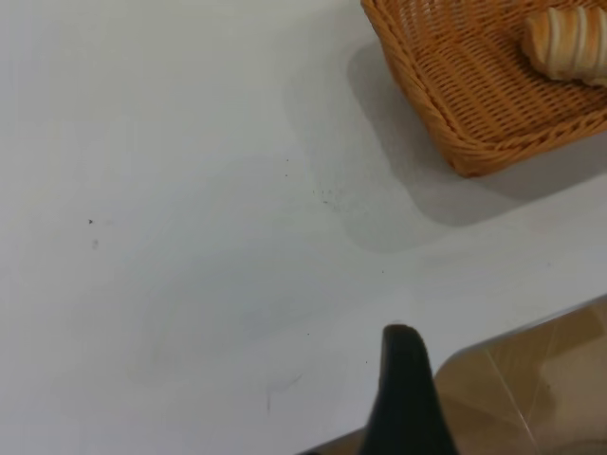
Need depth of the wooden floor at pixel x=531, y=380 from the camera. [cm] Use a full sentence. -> Looking through the camera, the wooden floor at pixel x=531, y=380 is about 139.6 cm away.
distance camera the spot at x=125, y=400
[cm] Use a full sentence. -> Measured from the camera, the spot at x=125, y=400 is 41.7 cm away.
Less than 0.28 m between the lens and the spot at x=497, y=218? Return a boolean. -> false
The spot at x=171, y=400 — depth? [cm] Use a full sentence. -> The z-distance from the camera to the spot at x=171, y=400 is 41.5 cm.
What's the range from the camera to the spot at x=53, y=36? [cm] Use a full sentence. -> The estimated depth of the spot at x=53, y=36 from the camera is 57.2 cm.
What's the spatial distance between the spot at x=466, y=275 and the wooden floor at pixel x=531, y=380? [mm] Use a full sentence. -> The actual distance between the spot at x=466, y=275 and the wooden floor at pixel x=531, y=380 is close to 1084 mm.
